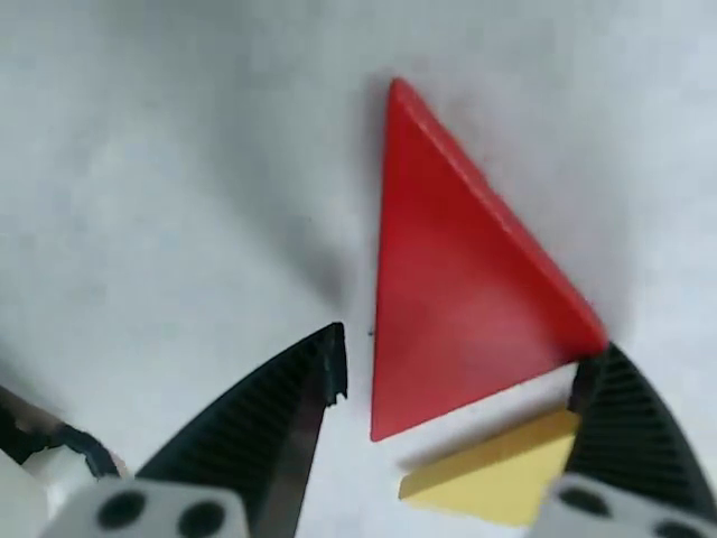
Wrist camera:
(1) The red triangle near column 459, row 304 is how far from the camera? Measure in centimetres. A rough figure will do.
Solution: Maybe 12 centimeters.
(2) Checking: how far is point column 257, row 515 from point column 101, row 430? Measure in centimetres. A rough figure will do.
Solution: That's roughly 16 centimeters.
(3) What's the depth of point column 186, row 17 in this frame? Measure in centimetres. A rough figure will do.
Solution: About 10 centimeters.
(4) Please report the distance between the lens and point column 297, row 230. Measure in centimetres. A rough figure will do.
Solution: The camera is 13 centimeters from point column 297, row 230.
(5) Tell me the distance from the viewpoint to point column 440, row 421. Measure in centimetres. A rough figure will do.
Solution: 15 centimeters or so.
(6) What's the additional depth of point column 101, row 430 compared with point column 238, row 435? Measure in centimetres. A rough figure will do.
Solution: 11 centimeters behind.
